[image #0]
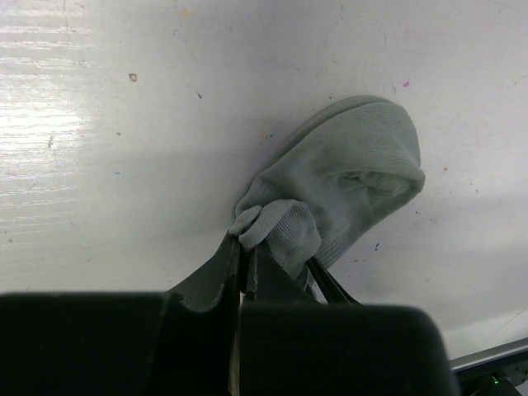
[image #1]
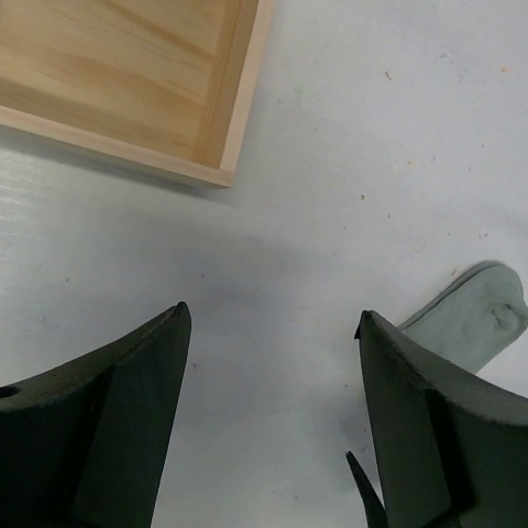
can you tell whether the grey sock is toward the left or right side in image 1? right
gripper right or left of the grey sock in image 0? left
